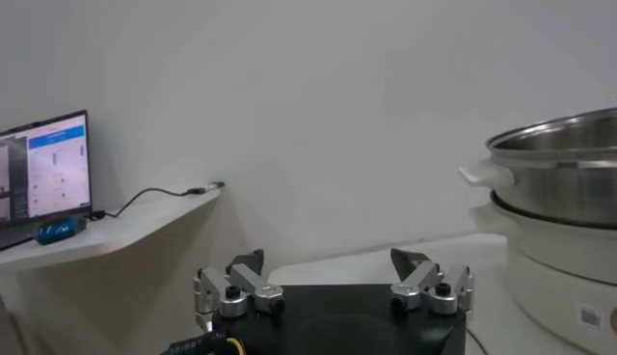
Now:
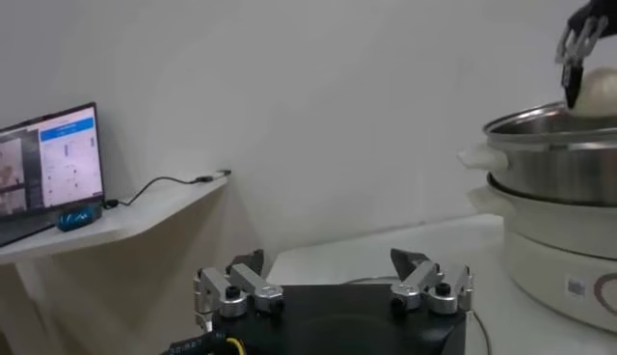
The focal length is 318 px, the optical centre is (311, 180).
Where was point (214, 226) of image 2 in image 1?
[206, 239]
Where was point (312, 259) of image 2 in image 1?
[306, 277]
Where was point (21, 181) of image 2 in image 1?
[6, 190]
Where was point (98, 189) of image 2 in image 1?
[86, 200]
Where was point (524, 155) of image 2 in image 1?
[531, 172]
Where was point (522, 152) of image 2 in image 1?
[528, 169]
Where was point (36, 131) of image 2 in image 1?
[24, 138]
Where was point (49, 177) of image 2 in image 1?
[35, 187]
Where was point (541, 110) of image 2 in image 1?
[547, 125]
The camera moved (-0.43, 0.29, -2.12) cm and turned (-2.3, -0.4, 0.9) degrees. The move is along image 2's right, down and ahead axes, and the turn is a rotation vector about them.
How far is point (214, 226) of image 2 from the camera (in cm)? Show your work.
Match in image 1: (206, 239)
Lens distortion: small
Without the rotation = (206, 239) rotated by (2.3, 0.4, -0.9) degrees = (210, 227)
Parallax in x = 210 - 214 = -4 px, too small to triangulate
Estimated depth ~ 79.4 cm
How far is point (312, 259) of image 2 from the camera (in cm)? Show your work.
Match in image 1: (306, 277)
Lens distortion: small
Without the rotation = (306, 277) rotated by (2.3, 0.4, -0.9) degrees = (310, 263)
Parallax in y = 263 - 259 = 4 px, too small to triangulate
Estimated depth ~ 67.1 cm
